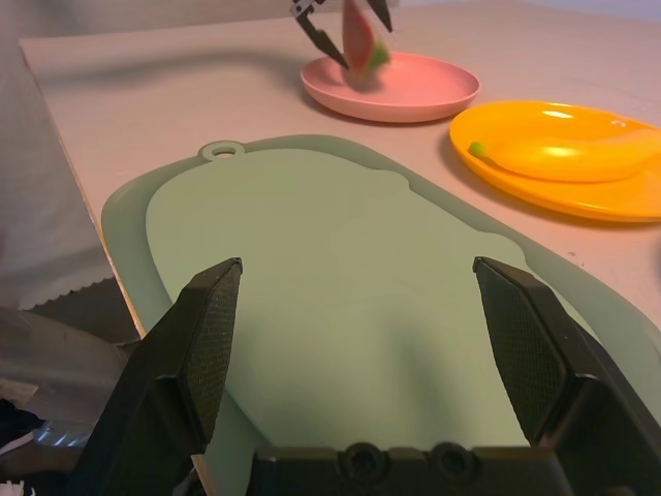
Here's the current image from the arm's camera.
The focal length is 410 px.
**how far away is the surface at (523, 354) from the camera in this shot
Give it in centimetres.**
around 9.7 centimetres

**How far is the surface at (308, 212) from the surface at (508, 94)? Give it in centimetres.**
around 31.9 centimetres

**How much larger is the depth of the surface at (508, 94) than that of the surface at (308, 212)? Give it in centimetres.**
around 18.1 centimetres

**the depth at the surface at (553, 368)? Give it in centimetres.**
around 8.2 centimetres

**closest to cam between the surface at (184, 230) and the surface at (136, 441)?**
the surface at (136, 441)

